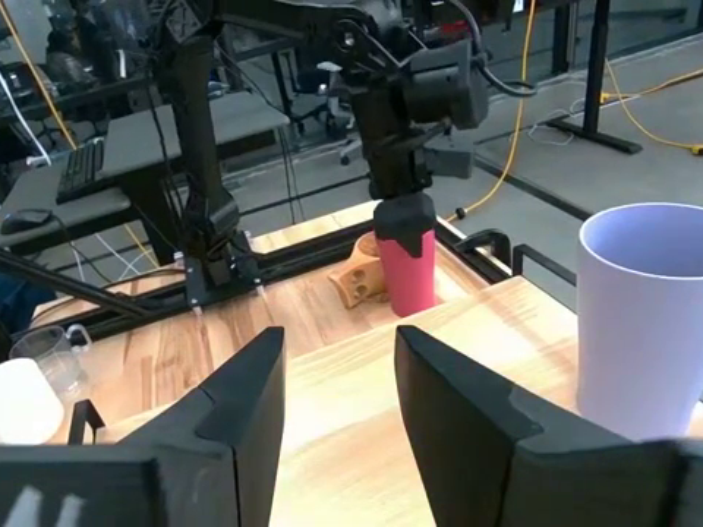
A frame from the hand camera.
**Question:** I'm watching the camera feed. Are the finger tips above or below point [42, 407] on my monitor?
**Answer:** above

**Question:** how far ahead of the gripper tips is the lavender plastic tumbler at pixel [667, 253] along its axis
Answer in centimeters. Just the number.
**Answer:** 16.0

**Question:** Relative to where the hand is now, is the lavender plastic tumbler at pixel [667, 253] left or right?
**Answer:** right

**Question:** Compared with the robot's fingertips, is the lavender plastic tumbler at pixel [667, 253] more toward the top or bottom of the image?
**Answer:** top

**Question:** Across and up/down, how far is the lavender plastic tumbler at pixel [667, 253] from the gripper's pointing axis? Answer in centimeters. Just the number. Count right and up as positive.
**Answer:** (20.0, -3.4)

